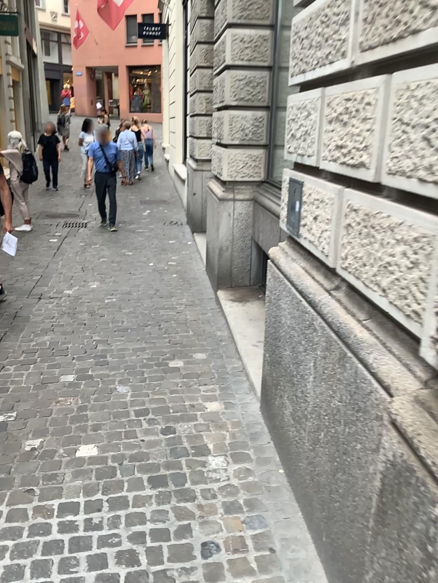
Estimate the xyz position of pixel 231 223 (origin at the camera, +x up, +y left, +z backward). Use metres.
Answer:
(0.62, -0.11, -4.80)

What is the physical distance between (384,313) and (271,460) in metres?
1.14

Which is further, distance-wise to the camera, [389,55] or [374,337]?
[374,337]

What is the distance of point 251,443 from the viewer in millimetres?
2562

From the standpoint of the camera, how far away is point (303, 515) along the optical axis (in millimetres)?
2052

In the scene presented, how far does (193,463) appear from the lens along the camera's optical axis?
2.41m

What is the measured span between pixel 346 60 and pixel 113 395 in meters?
2.15

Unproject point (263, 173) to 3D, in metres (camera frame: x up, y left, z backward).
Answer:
(1.07, -0.40, -4.81)

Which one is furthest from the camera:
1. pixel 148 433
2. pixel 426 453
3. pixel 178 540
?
pixel 148 433

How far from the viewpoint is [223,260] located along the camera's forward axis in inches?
193

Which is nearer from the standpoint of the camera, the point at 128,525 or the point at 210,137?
the point at 128,525

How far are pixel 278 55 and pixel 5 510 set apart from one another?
12.6ft

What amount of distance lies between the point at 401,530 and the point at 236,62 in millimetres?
4291

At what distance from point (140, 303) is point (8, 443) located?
2.17m

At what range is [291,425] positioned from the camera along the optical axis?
87.5 inches

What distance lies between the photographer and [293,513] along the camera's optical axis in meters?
2.08

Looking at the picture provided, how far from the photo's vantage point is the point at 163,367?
338 cm

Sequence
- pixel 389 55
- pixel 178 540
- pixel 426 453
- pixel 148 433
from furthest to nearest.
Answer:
pixel 148 433 > pixel 178 540 > pixel 389 55 > pixel 426 453

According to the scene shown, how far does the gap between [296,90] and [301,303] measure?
91 centimetres

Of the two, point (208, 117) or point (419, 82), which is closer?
point (419, 82)

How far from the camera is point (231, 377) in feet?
10.7

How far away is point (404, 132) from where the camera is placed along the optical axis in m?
1.27

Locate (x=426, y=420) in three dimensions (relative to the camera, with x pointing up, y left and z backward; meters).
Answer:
(-0.26, -0.41, -1.07)
